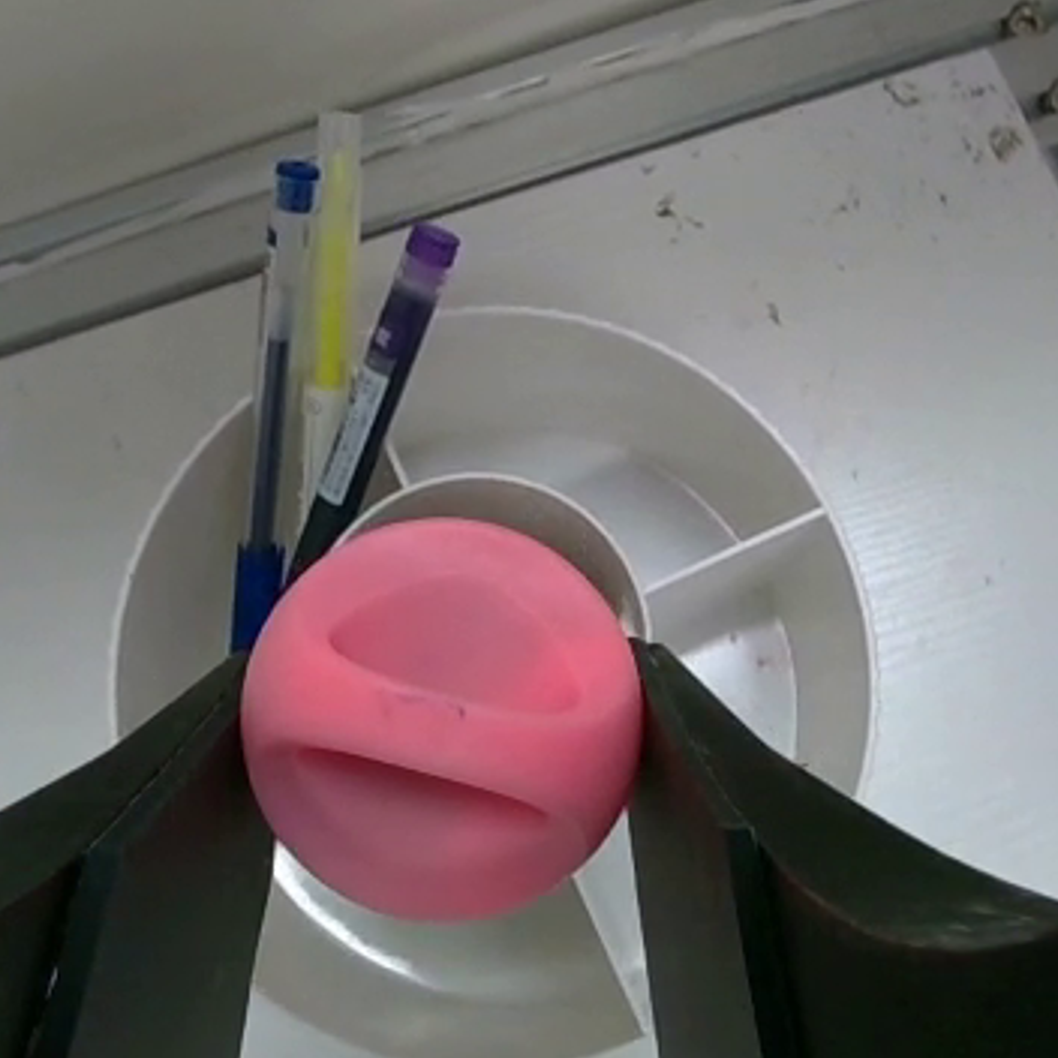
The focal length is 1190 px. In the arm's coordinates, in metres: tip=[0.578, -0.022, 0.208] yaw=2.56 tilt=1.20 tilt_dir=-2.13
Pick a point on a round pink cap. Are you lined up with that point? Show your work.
Round pink cap: pixel (440, 731)
Where the gripper would land if lowered vertically: (454, 673)
Gap right in the image ~ 0.003 m
Gap up in the image ~ -0.014 m
Image right, in the arm's axes = (cos(yaw), sin(yaw)) = (cos(2.56), sin(2.56)) = (-0.836, 0.549)
Image up, in the arm's axes = (-sin(yaw), cos(yaw)) = (-0.549, -0.836)
Move = gap right * image right + gap up * image up = 0.003 * (-0.836, 0.549) + (-0.014) * (-0.549, -0.836) = (0.005, 0.013) m
Goal = tip + move = (0.578, -0.022) + (0.005, 0.013) = (0.583, -0.009) m
Distance to move = sqrt(0.005**2 + 0.013**2) = 0.014 m
Lined up (within 0.02 m)? 0.014 < 0.02, so yes
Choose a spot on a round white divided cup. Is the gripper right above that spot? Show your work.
Round white divided cup: pixel (761, 467)
Where the gripper would land if lowered vertically: (454, 673)
Gap right in the image ~ 0.056 m
Gap up in the image ~ 0.062 m
Image right, in the arm's axes = (cos(yaw), sin(yaw)) = (cos(2.56), sin(2.56)) = (-0.836, 0.549)
Image up, in the arm's axes = (-sin(yaw), cos(yaw)) = (-0.549, -0.836)
Move = gap right * image right + gap up * image up = 0.056 * (-0.836, 0.549) + 0.062 * (-0.549, -0.836) = (-0.081, -0.021) m
Goal = tip + move = (0.578, -0.022) + (-0.081, -0.021) = (0.497, -0.043) m
Distance to move = sqrt((-0.081)**2 + (-0.021)**2) = 0.084 m
Lined up (within 0.02 m)? 0.084 >= 0.02, so no
